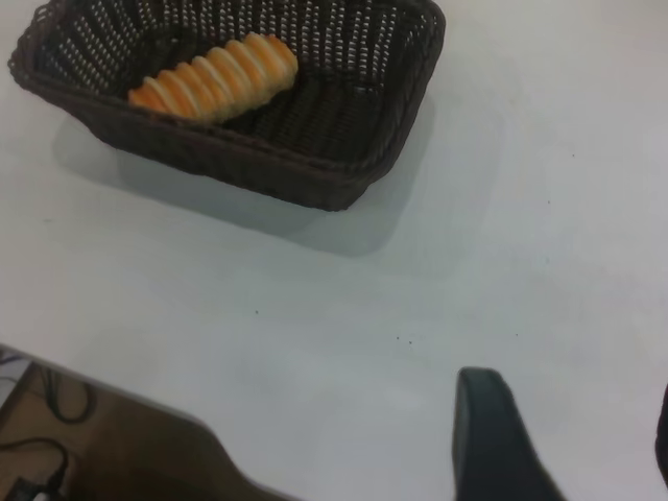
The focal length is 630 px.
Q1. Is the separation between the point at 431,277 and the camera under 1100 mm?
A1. yes

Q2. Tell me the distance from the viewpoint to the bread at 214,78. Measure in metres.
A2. around 0.503 m

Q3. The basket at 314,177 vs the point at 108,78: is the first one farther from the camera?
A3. no

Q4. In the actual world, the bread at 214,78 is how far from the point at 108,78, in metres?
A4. around 0.110 m

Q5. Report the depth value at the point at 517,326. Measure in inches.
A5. around 18.4 in

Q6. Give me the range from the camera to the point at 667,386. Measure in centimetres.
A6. around 44.5 cm

